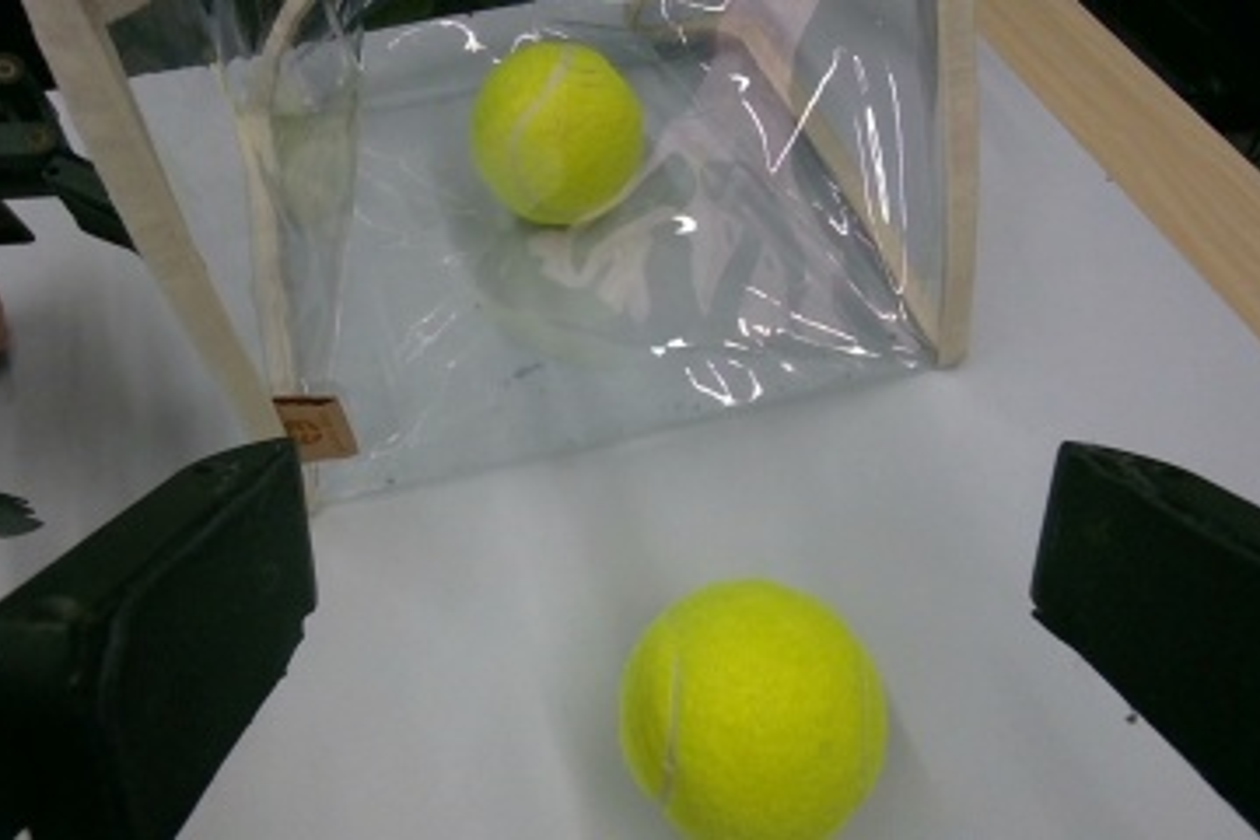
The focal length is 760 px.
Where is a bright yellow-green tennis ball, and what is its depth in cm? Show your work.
Location: (750, 701)
Endpoints: (621, 710), (883, 710)
Apparent span = 883 - 621 = 262 px
Physical span: about 6.3 cm
Distance = focal length * physical span / apparent span = 760 * 6.3 / 262 = 18.3 cm
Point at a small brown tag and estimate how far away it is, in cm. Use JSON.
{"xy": [313, 414], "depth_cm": 21.7}
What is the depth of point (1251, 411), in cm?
28.0
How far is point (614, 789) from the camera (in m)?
0.217
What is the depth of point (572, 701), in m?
0.228
